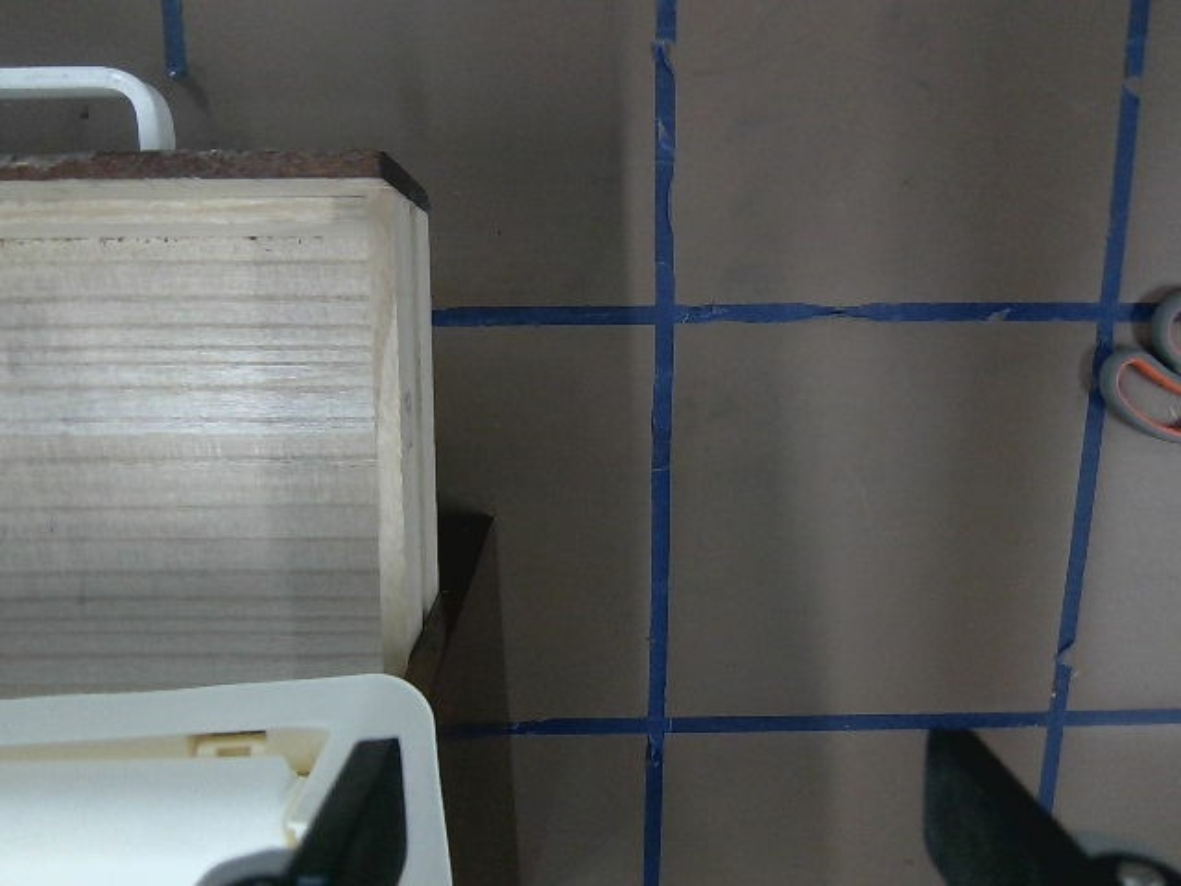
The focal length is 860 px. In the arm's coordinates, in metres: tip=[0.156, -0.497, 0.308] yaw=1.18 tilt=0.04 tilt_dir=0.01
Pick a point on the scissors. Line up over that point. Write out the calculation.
Scissors: pixel (1126, 359)
Going straight down, the gripper lands at: (608, 465)
Offset right in the picture ≈ 0.276 m
Offset up in the picture ≈ 0.052 m
Picture right, in the arm's axes = (cos(yaw), sin(yaw)) = (cos(1.18), sin(1.18)) = (0.381, 0.925)
Picture up, in the arm's axes = (-sin(yaw), cos(yaw)) = (-0.925, 0.381)
Move = offset right × picture right + offset up × picture up = 0.276 × (0.381, 0.925) + 0.052 × (-0.925, 0.381) = (0.057, 0.275) m
Goal = tip + move = (0.156, -0.497) + (0.057, 0.275) = (0.213, -0.222) m
Length of the move = √(0.057² + 0.275²) = 0.281 m
Already lined up (within 0.02 m)? 0.281 ≥ 0.02, so no
